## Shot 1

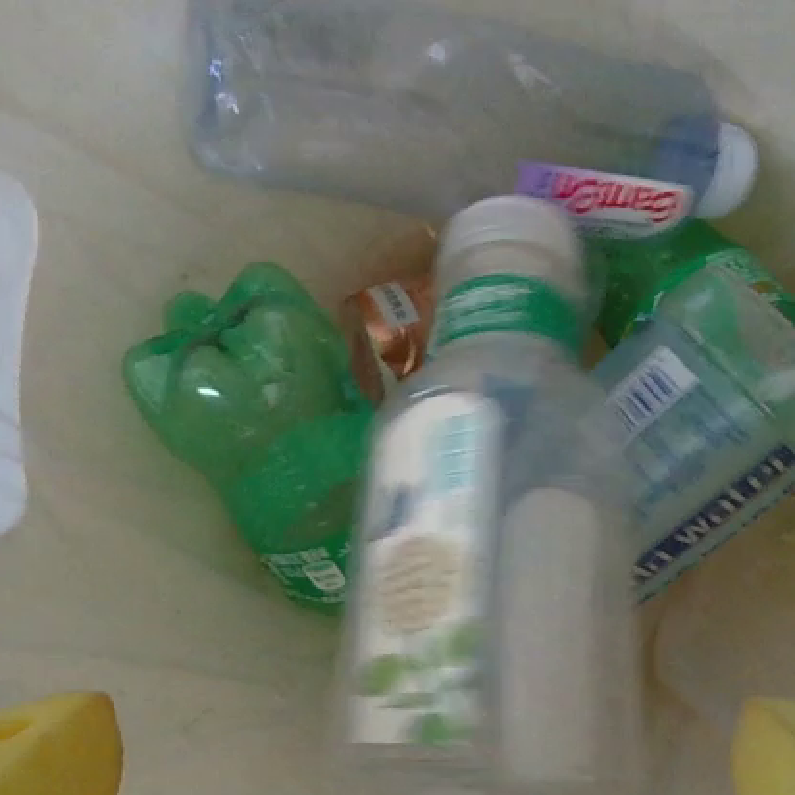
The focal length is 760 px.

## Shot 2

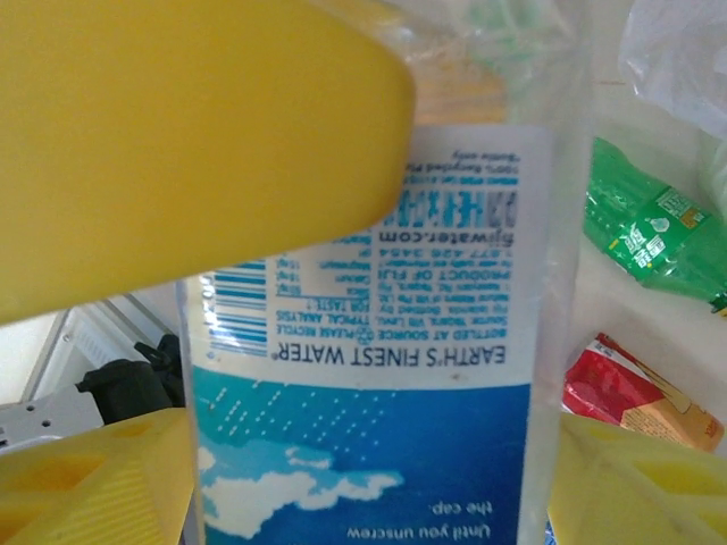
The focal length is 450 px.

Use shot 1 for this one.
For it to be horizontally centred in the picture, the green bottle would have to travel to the right.
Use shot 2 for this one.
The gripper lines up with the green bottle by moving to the right.
